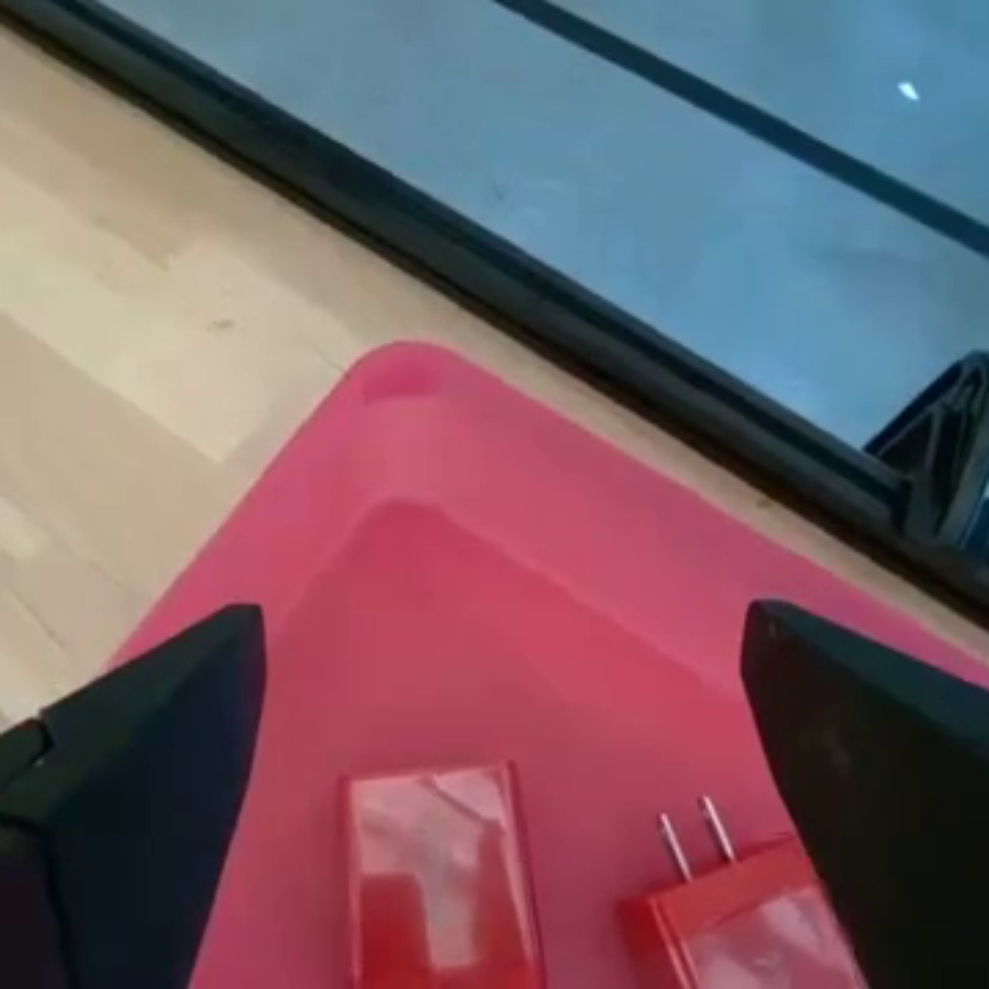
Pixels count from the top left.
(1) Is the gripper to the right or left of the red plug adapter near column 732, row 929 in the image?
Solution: Left.
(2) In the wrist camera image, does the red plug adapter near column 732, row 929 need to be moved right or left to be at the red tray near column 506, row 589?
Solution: Left.
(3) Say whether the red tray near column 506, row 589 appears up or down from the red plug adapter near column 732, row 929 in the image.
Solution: Up.
